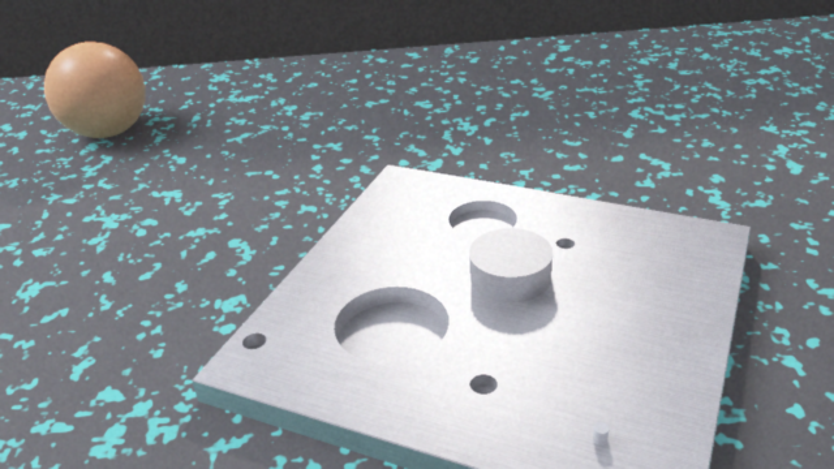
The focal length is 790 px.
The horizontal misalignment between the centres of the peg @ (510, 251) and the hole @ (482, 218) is 5.4 cm.
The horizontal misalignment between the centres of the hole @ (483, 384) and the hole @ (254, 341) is 10.8 cm.
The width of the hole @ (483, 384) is 1.2 cm.
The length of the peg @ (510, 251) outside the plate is 1.5 cm.
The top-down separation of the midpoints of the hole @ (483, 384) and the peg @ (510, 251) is 7.5 cm.
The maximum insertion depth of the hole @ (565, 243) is 0.5 cm.
